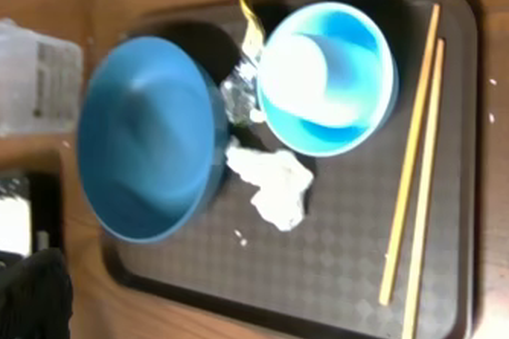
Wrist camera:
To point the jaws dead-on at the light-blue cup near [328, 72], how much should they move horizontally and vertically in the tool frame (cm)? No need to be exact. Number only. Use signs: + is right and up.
[2, -5]
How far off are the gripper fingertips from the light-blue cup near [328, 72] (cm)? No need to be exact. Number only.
26
